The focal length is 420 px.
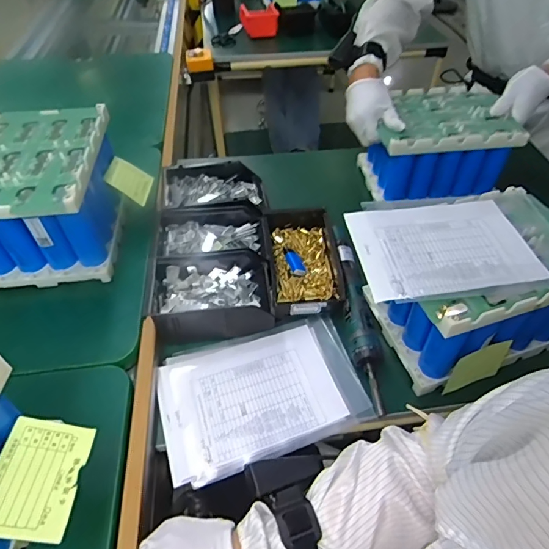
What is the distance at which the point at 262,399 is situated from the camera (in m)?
0.555

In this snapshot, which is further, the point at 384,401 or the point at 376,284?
the point at 384,401

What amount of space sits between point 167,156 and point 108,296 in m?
0.334

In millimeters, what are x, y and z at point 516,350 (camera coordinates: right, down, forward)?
(328, 103, 565)

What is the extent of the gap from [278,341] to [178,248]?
0.210m

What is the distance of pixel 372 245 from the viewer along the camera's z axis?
1.668ft

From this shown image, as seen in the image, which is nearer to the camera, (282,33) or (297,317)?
(297,317)

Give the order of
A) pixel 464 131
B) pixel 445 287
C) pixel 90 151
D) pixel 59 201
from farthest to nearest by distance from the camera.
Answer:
pixel 464 131, pixel 90 151, pixel 59 201, pixel 445 287

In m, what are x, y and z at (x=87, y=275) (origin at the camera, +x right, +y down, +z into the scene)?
(-0.267, 0.000, 0.618)

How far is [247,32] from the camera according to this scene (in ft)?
4.450

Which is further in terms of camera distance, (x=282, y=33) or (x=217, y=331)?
(x=282, y=33)

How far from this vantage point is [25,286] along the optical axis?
0.626 m

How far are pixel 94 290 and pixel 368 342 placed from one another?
15.96 inches

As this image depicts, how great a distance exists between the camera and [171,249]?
65.8 centimetres

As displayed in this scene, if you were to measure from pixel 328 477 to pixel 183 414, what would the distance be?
20.6cm

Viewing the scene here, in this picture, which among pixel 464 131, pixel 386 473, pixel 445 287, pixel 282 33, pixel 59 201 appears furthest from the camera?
pixel 282 33

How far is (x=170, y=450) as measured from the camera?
51.5 cm

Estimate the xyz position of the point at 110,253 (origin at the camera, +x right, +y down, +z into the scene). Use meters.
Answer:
(-0.245, -0.033, 0.645)

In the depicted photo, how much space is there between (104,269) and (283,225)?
283 mm

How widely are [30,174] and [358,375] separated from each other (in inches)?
19.88

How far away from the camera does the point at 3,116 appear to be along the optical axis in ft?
2.158

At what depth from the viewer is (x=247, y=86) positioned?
8.508 feet

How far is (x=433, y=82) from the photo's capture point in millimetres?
1418
